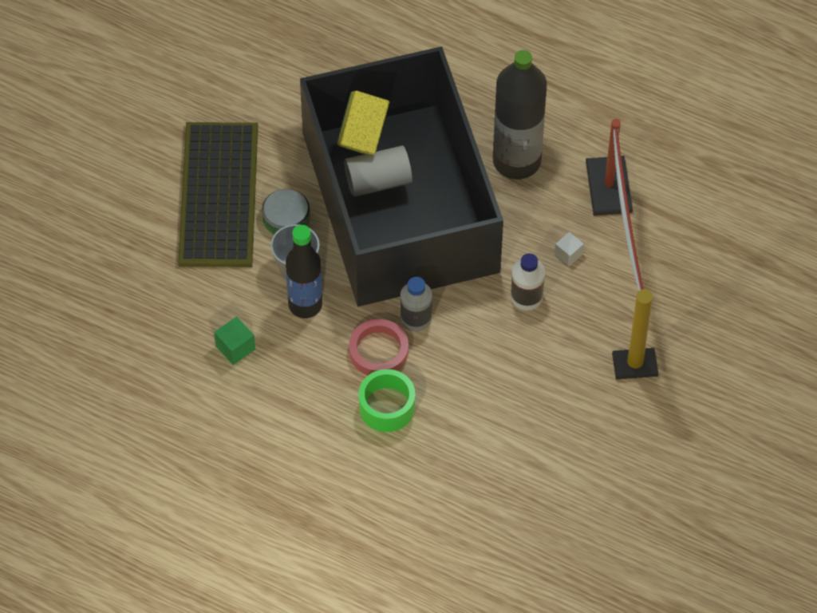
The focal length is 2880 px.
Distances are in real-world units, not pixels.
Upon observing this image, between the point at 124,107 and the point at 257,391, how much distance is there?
0.644m

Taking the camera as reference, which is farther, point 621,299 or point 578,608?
point 621,299

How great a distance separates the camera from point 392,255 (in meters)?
4.908

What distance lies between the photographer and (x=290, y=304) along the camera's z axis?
4.996 meters

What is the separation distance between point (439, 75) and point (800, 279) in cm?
73.7

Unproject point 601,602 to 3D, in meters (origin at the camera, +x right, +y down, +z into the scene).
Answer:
(0.317, 0.485, 4.730)

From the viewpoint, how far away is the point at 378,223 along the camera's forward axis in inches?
200.99

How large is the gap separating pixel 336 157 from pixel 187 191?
0.276 meters

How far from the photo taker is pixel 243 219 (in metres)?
5.092

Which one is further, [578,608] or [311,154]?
[311,154]

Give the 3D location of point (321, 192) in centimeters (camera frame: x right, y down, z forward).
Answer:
(-15.6, -20.3, 514.2)

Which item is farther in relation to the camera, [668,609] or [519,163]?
[519,163]

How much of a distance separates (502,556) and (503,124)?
775 mm

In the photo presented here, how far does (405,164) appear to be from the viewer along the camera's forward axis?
16.597 feet

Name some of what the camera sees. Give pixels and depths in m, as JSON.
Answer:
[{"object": "keyboard", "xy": [219, 195], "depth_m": 5.123}]

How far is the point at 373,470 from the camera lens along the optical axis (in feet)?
15.928

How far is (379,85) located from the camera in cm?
513.3

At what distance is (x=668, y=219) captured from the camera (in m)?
5.115
